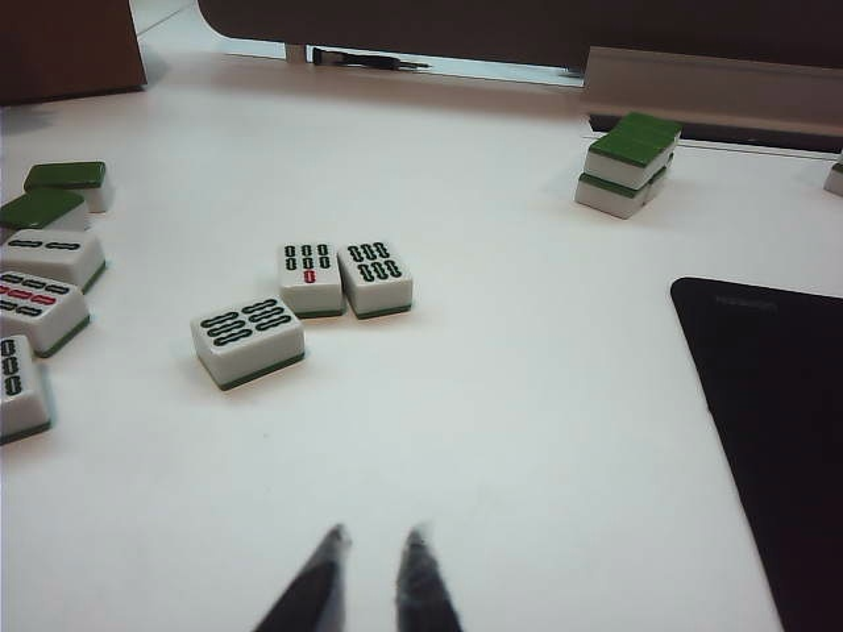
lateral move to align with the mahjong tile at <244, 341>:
left by 0.078 metres
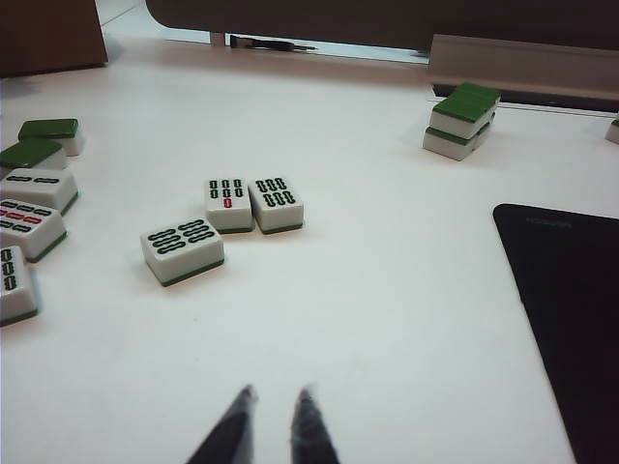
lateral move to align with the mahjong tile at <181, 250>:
left by 0.077 metres
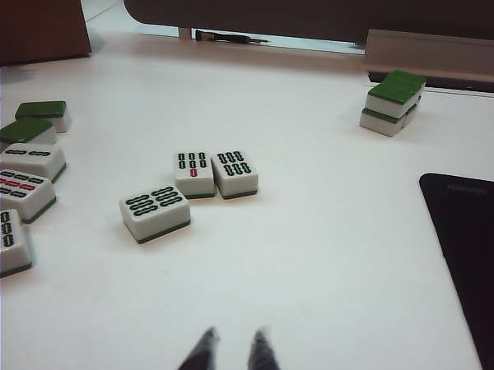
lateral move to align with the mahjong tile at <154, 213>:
left by 0.077 metres
